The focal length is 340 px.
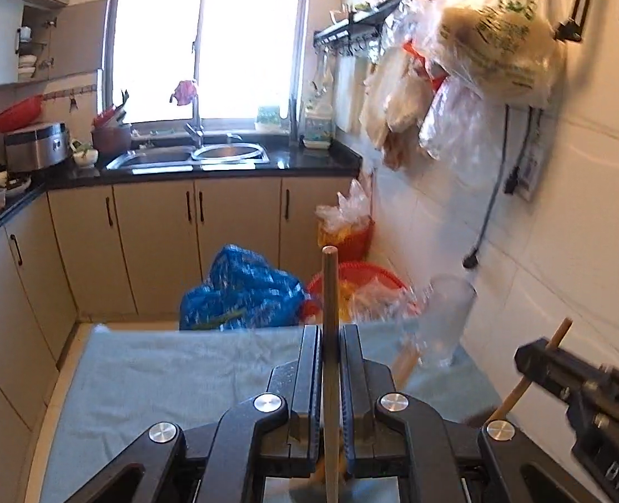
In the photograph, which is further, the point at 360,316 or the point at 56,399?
the point at 56,399

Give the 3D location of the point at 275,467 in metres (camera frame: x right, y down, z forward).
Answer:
(-0.008, 0.048, 0.065)

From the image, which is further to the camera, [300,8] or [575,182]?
[300,8]

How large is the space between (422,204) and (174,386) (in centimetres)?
81.6

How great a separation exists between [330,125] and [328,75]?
0.895ft

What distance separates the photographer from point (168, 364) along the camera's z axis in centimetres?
51.6

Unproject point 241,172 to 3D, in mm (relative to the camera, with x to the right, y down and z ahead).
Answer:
(-282, -323, 1371)

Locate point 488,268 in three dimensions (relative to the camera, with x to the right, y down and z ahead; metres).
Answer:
(0.401, 0.041, 0.692)

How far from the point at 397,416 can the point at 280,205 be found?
1423mm

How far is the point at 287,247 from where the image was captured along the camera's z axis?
156.6 centimetres

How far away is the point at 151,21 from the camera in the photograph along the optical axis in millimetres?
1470

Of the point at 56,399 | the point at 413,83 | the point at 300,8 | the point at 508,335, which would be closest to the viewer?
the point at 508,335

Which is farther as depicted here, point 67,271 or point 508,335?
point 67,271

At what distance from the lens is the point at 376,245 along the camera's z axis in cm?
132.3

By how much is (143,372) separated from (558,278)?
73.7 cm

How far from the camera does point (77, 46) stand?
1.318 meters

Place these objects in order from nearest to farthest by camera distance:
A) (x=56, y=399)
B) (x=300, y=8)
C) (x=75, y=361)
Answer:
(x=56, y=399), (x=75, y=361), (x=300, y=8)

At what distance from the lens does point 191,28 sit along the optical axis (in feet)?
5.073

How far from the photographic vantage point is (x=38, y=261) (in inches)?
44.25

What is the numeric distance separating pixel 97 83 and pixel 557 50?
202.7 cm

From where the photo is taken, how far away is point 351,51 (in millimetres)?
1387

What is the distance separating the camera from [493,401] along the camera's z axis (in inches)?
18.73

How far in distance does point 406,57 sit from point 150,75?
1.493 metres
